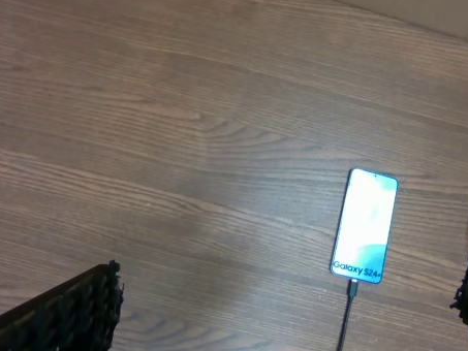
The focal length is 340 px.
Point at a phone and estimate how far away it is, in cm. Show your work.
Pixel: (373, 187)
Opposite edges: (355, 278), (376, 173)
Size in pixels = sqrt((376 - 355)**2 + (278 - 173)**2) = 107 px
Physical size ~ 15.6 cm
Distance from the camera = focal length * physical size / size in pixels = 340 * 15.6 / 107 = 49.6 cm
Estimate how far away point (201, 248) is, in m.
0.461
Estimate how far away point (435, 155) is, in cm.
53.4
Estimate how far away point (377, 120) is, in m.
0.533
